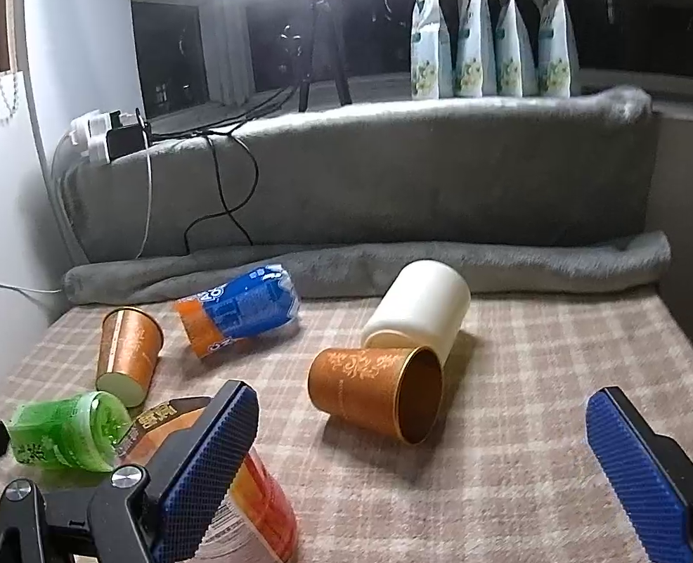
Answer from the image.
<question>At what distance from the camera does the toppled copper cup at [377, 400] appear? (Unit: millimetres) No need to be exact. Answer in a sentence.</question>
<answer>The toppled copper cup at [377, 400] is at a depth of 276 mm.</answer>
<question>Depth reading at pixel [213, 88]? (Unit: millimetres) No need to be exact. Answer in a sentence.</question>
<answer>The scene depth at pixel [213, 88] is 1172 mm.</answer>
<question>Which one is less deep in the scene, pixel [149, 261] or pixel [538, 266]? Answer in a sentence.</question>
<answer>Of pixel [538, 266] and pixel [149, 261], the one nearer the lens is pixel [538, 266].</answer>
<question>which of pixel [655, 284] and pixel [253, 475] does the camera see from farther away
Answer in a sentence.</question>
<answer>Of pixel [655, 284] and pixel [253, 475], the more distant from the viewpoint is pixel [655, 284].</answer>
